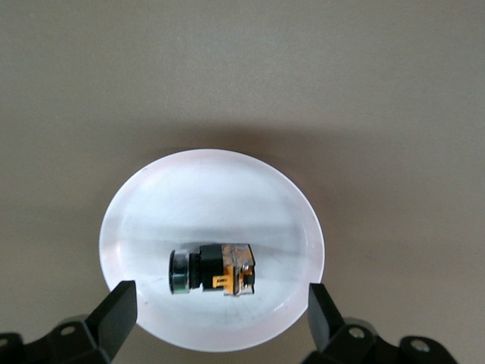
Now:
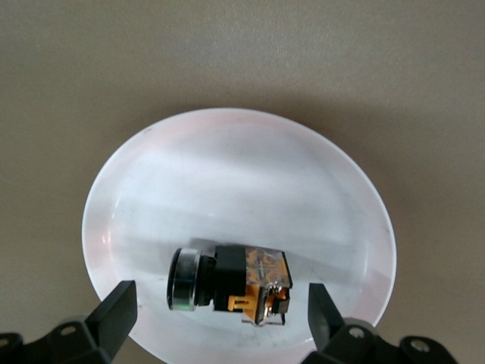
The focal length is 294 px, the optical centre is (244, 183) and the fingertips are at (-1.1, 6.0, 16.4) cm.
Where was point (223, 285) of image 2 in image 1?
[208, 270]
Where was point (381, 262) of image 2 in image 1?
[315, 241]
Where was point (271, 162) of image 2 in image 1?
[232, 182]
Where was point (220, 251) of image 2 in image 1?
[203, 249]
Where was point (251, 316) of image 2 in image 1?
[230, 290]
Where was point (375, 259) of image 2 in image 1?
[311, 239]
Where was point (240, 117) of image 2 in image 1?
[207, 153]
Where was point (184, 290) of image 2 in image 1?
[181, 278]
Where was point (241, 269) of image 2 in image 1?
[219, 258]
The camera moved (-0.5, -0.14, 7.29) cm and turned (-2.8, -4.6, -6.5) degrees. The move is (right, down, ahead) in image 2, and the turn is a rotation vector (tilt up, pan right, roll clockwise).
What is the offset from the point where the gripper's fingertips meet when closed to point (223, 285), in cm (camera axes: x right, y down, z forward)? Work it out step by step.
Match in image 1: (208, 270)
Lens distortion: small
With the camera's turn undone = (208, 270) rotated by (2.8, 4.6, 6.5) degrees = (223, 251)
Parallax in y = 251 - 285 = -34 px
Pixels from centre = 251 - 183 = 68 px
Depth = (focal length * move down - pixels from centre * move ahead) / parallax = (294 * (-0.14) - 68 * 7.29) / (-34) = (-41.16 - 495.72) / (-34) = -536.88 / (-34) = 15.8 cm
Right of the camera = (x - centre x) * depth / focal length = (223 - 244) * 15.8 / 294 = -1.1 cm
Down from the camera = (y - centre y) * depth / focal length = (285 - 183) * 15.8 / 294 = 5.5 cm
From the fingertips = (right, down, depth) - fingertips = (-1.1, 5.5, 15.8) - (-1.1, 6.0, 16.4) = (0.0, -0.5, -0.6) cm
Would the fingertips close on that exact spot? yes
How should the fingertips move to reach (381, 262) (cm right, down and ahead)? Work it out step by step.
Match in image 1: (315, 241)
Lens distortion: small
With the camera's turn undone = (315, 241) rotated by (2.8, 4.6, 6.5) degrees = (333, 236)
Parallax in x = 333 - 381 = -48 px
Pixels from centre = 333 - 244 = 89 px
Depth = (focal length * move right - pixels from centre * move ahead) / parallax = (294 * (-0.5) - 89 * 7.29) / (-48) = (-147 - 648.81) / (-48) = -795.81 / (-48) = 16.6 cm
Right of the camera = (x - centre x) * depth / focal length = (381 - 244) * 16.6 / 294 = 7.7 cm
Down from the camera = (y - centre y) * depth / focal length = (262 - 183) * 16.6 / 294 = 4.5 cm
From the fingertips = (right, down, depth) - fingertips = (7.7, 4.5, 16.6) - (-1.1, 6.0, 16.4) = (8.8, -1.5, 0.2) cm
Would the fingertips close on that exact spot? no
